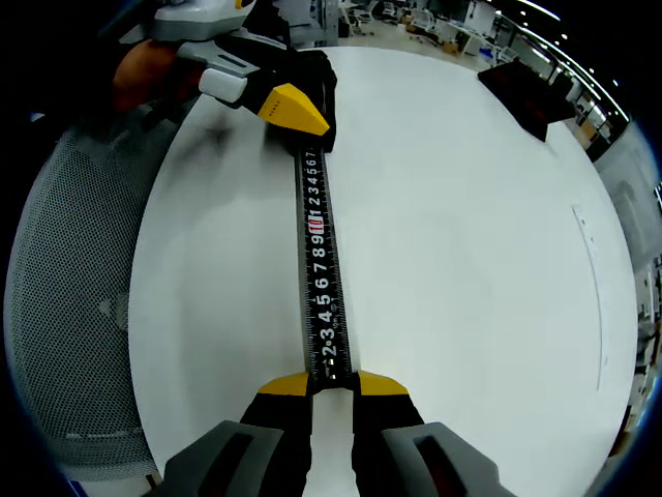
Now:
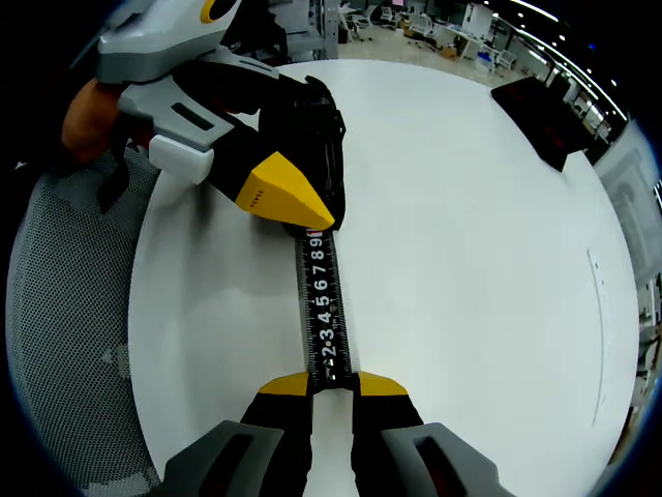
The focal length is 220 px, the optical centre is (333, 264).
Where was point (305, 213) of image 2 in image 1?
[307, 118]
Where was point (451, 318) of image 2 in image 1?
[431, 218]
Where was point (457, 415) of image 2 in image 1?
[451, 317]
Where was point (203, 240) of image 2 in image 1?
[215, 166]
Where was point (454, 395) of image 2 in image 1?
[444, 292]
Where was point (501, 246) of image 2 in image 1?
[476, 174]
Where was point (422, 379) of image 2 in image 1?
[408, 269]
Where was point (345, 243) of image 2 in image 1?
[335, 160]
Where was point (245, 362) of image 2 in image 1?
[241, 252]
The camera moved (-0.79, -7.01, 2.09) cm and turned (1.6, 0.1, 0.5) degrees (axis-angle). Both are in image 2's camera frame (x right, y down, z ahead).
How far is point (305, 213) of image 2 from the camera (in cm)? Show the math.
Same point in image 1: (307, 118)
Lens distortion: too large to triangulate
Depth by eye ≈ 10.5 cm
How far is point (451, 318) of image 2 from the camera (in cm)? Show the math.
Same point in image 1: (431, 218)
Lens distortion: too large to triangulate
Depth by eye ≈ 13.6 cm
